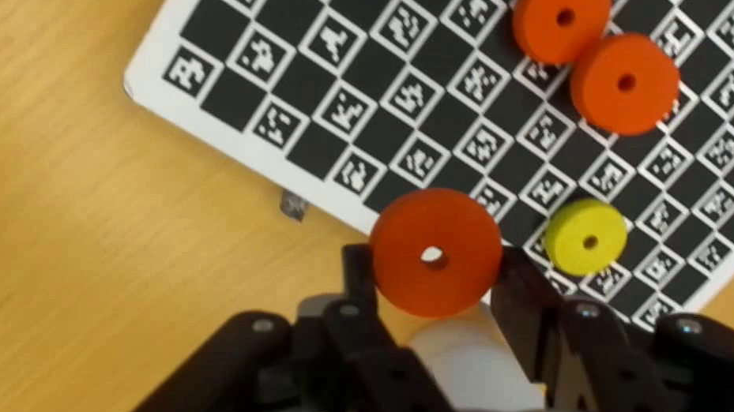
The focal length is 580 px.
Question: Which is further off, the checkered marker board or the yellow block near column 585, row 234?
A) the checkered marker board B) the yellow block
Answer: B

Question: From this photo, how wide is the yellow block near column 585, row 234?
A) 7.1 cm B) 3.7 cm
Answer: B

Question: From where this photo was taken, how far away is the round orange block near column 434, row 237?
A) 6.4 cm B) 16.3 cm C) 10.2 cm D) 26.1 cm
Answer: B

